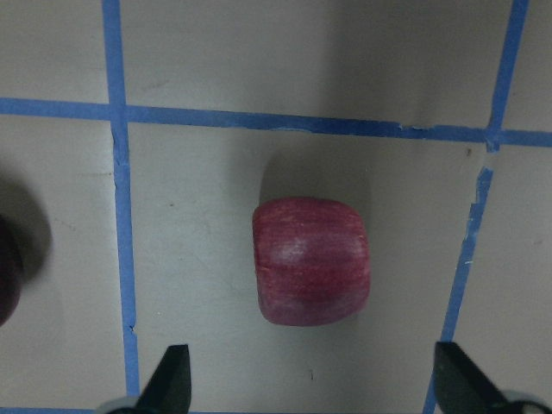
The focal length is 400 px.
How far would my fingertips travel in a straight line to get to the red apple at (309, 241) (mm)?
66 millimeters.

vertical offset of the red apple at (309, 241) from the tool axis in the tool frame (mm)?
34 millimeters up.

